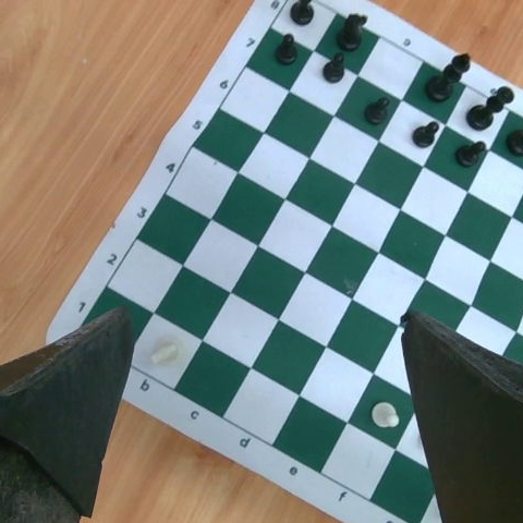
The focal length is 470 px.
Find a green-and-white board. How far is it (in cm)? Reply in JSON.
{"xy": [303, 228], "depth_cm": 32.8}
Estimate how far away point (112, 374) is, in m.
0.130
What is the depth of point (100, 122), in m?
0.329
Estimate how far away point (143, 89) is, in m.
0.334
